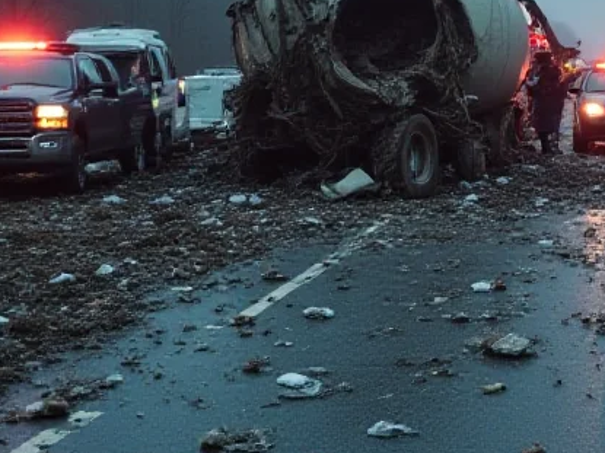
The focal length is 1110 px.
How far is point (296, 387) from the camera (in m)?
6.133
